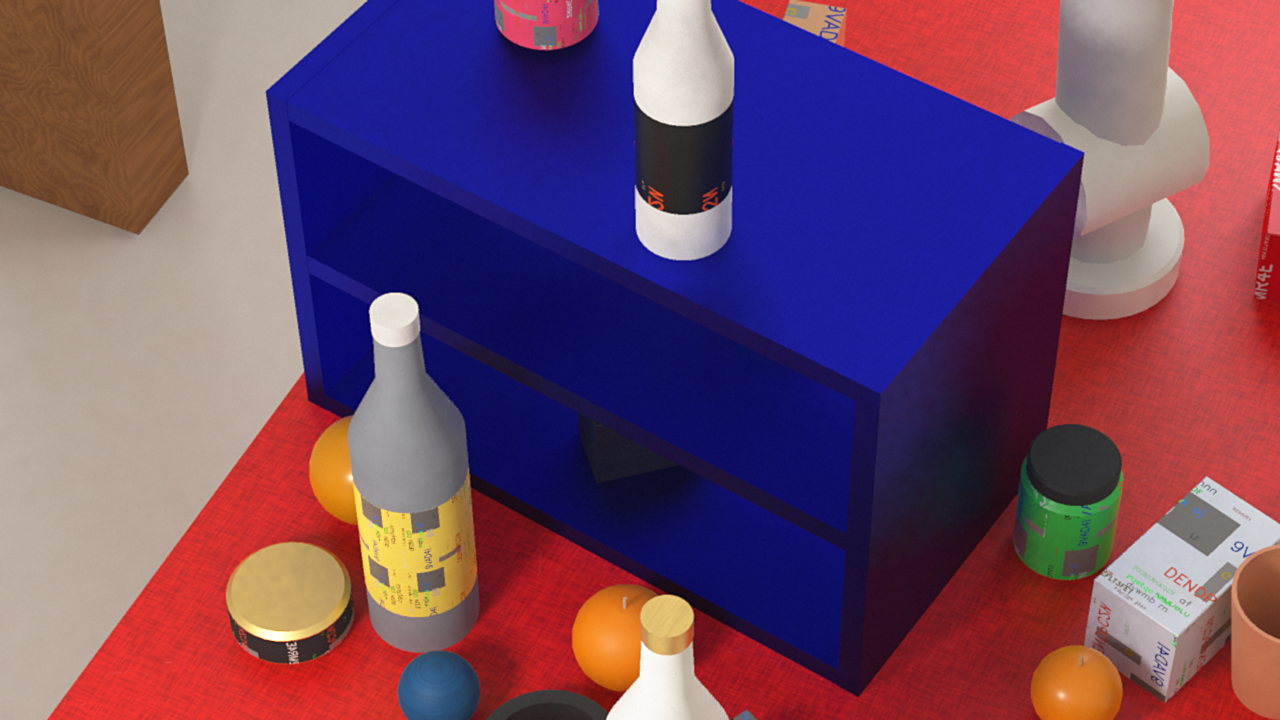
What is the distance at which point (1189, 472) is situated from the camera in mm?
2171

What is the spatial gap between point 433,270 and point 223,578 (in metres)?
0.26

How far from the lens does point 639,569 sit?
2.10 metres

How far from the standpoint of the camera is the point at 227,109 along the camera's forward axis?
133.57 inches

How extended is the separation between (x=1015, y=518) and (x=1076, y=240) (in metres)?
0.25

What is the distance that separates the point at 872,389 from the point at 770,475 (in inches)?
6.52

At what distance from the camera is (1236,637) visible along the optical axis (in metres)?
1.99

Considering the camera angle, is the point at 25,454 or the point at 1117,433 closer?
the point at 1117,433

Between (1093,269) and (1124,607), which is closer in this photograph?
(1124,607)

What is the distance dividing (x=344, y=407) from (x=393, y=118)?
29.8cm

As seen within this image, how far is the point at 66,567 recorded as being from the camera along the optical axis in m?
2.96

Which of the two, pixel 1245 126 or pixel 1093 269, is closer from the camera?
pixel 1093 269

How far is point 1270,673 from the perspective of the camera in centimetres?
198.2

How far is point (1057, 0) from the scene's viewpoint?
2.51 m

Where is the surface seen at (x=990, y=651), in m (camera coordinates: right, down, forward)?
(0.238, 0.198, 2.066)

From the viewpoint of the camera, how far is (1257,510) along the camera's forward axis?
2050mm

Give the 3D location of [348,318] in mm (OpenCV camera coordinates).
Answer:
(-210, -30, 2187)
